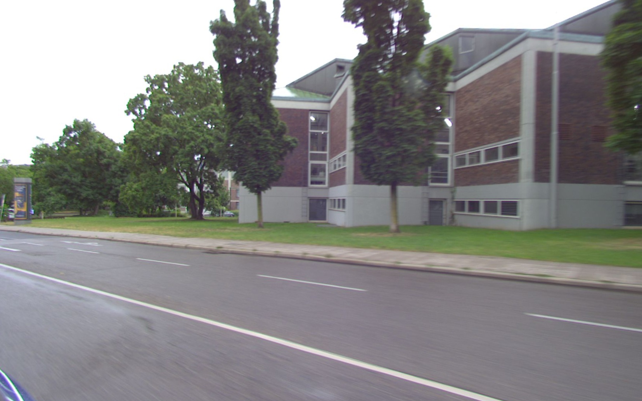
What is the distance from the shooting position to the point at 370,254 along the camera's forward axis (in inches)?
509

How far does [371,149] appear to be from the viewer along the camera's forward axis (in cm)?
1779

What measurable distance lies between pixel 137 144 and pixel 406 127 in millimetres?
27947

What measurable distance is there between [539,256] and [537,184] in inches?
334

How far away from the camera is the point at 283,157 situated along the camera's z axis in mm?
25169

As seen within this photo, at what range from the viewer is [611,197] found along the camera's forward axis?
18861mm

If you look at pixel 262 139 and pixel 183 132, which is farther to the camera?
pixel 183 132

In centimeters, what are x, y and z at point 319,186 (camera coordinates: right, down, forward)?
(-8, -111, 3157)

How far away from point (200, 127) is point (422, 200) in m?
20.8

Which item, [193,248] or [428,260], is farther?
[193,248]

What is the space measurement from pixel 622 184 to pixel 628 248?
29.1 feet

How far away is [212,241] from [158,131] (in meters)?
19.5

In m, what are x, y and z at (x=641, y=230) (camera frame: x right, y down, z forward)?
(14.89, 1.37, 17.90)

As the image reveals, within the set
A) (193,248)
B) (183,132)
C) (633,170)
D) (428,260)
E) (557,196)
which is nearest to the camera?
(428,260)

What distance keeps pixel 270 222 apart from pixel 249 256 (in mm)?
16401

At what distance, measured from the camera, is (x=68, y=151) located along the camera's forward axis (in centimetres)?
5249

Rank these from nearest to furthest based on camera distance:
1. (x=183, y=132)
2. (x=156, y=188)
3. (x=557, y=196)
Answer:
(x=557, y=196), (x=156, y=188), (x=183, y=132)

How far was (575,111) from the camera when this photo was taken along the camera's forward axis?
18563 millimetres

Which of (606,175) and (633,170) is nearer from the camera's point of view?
(606,175)

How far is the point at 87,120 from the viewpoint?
52.6 meters

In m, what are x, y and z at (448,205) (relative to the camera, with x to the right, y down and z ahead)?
(8.33, 0.34, 25.21)

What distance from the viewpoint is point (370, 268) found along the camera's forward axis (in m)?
11.1

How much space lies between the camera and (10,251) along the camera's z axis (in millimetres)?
15852
